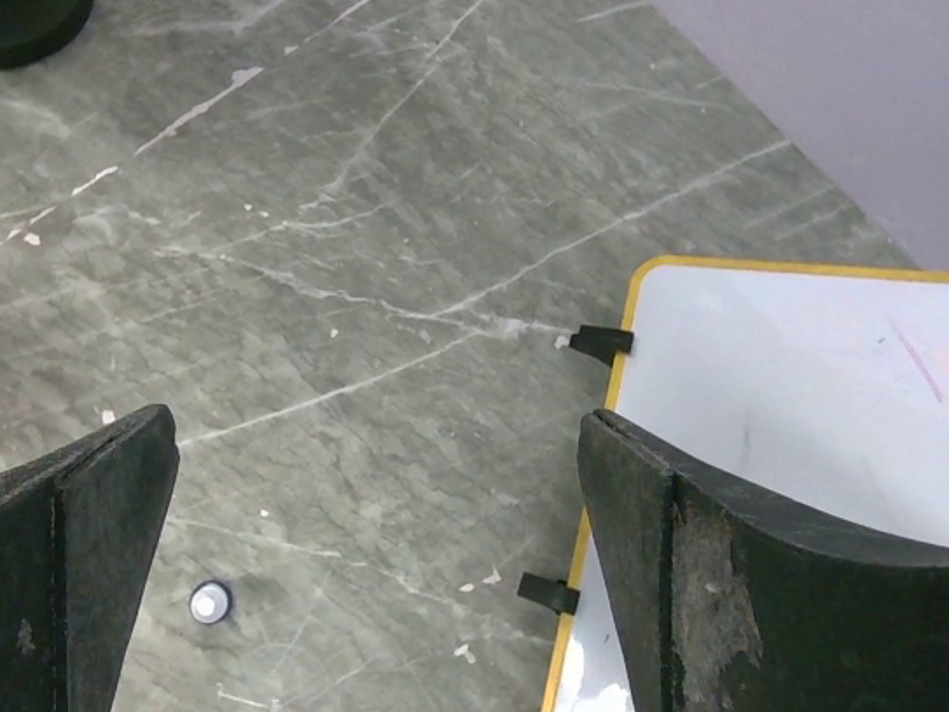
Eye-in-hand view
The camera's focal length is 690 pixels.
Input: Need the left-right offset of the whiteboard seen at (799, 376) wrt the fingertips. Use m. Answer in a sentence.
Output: The arm's lateral step to align the jaws with the whiteboard seen at (799, 376) is 0.211 m right.
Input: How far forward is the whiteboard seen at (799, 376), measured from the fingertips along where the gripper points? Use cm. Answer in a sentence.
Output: The approach-axis offset between the TCP and the whiteboard seen at (799, 376) is 13.1 cm.
